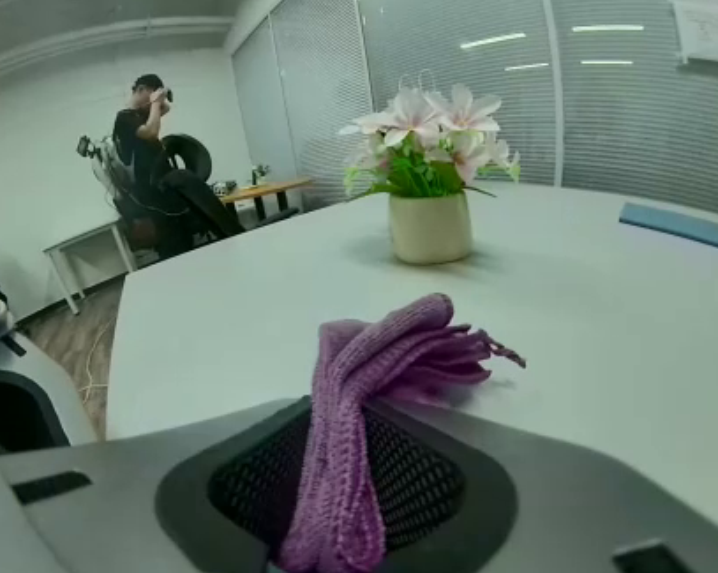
How far does the point at x=291, y=327 lie from the point of view of this shot in cm? Roughly is fine. Reply in plain English.

The camera sees the point at x=291, y=327 at a depth of 23 cm.

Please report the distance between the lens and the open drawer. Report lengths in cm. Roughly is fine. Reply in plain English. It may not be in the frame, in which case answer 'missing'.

missing

